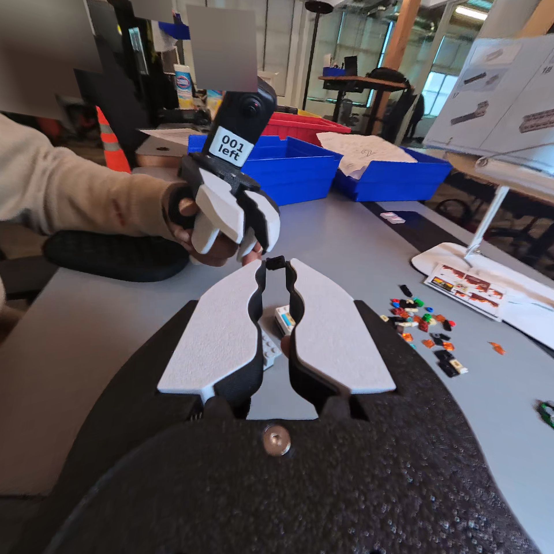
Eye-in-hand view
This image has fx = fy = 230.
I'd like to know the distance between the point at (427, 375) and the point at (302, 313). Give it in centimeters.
4.3 cm
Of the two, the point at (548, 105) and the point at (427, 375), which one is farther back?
the point at (548, 105)
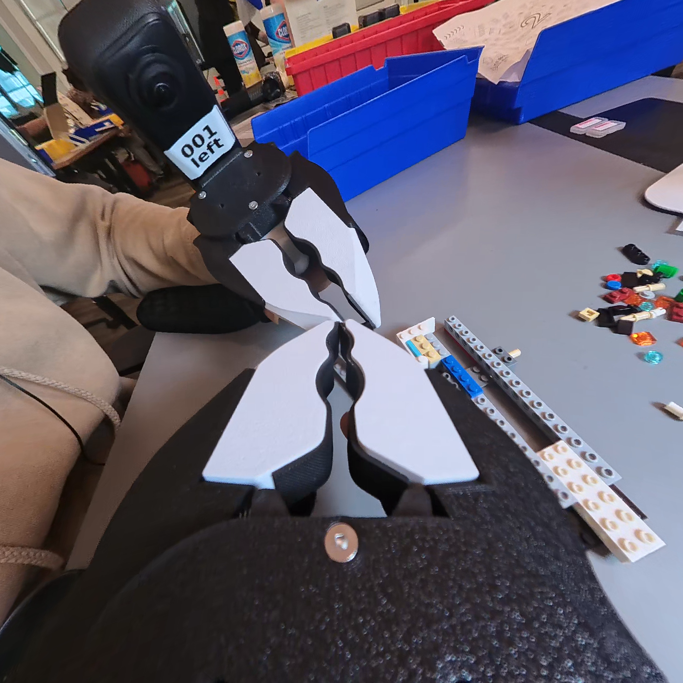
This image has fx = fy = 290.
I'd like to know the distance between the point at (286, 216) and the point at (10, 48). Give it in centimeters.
771.3 cm
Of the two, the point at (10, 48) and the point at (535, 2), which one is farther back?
the point at (10, 48)
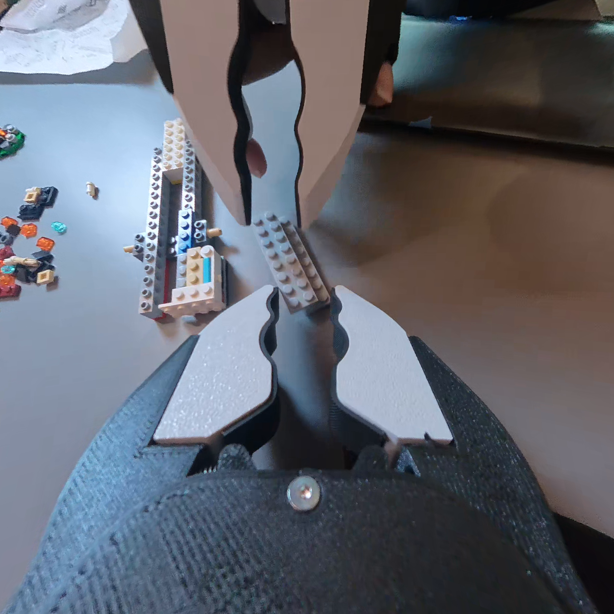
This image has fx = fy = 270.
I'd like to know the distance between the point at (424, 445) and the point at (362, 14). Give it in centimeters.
13.3 cm
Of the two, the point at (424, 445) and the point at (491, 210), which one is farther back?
the point at (491, 210)
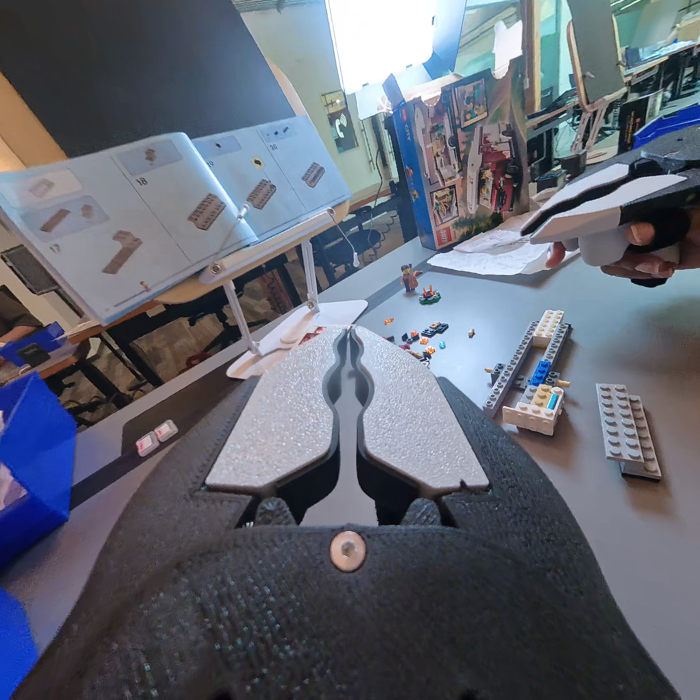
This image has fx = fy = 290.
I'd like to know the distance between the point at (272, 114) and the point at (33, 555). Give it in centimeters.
56.2 cm
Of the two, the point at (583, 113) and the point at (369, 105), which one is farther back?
the point at (583, 113)
